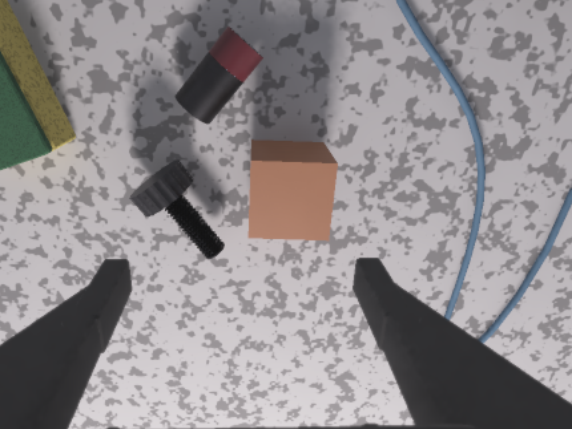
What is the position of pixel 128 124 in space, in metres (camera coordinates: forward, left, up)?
(0.240, 0.101, 0.058)

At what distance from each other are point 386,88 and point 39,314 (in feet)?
0.99

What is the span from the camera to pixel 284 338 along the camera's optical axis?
1.051 feet

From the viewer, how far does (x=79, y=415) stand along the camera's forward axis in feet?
1.12

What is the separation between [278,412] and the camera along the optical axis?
35.5 cm

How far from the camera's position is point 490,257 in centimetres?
30.1

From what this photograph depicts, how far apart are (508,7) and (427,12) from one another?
46 mm

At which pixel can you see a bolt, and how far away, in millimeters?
(178, 209), 240 millimeters

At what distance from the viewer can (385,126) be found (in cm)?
25.4

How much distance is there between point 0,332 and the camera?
300mm

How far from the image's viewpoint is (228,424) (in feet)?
1.17

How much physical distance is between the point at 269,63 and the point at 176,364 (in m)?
0.25

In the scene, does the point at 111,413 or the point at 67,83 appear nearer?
the point at 67,83

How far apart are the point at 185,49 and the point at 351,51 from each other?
0.10 metres

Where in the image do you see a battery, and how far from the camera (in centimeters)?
(218, 76), 20.8 centimeters

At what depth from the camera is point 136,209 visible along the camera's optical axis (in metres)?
0.26

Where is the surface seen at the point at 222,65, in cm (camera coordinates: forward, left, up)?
(20.6, 3.4, 8.1)

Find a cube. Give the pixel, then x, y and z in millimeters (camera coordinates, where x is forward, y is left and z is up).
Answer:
[291, 190], at (217, -3, 14)
